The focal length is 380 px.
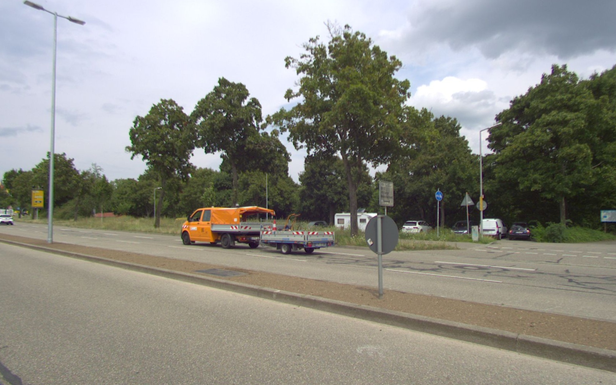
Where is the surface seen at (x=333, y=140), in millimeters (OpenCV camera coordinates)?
(1497, -2979, 22939)

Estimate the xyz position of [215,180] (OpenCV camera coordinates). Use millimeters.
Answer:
(-15523, -2006, 64071)

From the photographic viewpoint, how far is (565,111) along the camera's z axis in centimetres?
3059

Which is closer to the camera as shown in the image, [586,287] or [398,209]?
[586,287]

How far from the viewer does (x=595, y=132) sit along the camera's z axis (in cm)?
2948

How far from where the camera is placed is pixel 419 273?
10.2 meters

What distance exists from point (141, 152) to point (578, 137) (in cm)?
3862

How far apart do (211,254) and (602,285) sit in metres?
12.3

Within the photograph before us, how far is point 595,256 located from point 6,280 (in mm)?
20059

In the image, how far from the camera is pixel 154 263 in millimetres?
10063

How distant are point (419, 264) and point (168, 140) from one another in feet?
89.0

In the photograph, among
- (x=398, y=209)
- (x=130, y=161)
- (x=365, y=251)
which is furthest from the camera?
(x=398, y=209)

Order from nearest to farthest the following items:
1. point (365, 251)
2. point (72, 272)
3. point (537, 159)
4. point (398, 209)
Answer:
1. point (72, 272)
2. point (365, 251)
3. point (537, 159)
4. point (398, 209)

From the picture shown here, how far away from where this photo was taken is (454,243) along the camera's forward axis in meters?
22.4

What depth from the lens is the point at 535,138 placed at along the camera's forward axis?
30139 millimetres

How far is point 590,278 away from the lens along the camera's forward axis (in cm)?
975

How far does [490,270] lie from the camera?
37.0 ft

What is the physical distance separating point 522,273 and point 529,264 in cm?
388

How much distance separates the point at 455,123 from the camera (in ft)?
141

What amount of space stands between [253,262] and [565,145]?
28633 millimetres

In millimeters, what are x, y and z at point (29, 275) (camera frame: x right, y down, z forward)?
(-6878, 1985, 9337)

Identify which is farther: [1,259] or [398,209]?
[398,209]

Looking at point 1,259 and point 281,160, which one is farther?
point 281,160
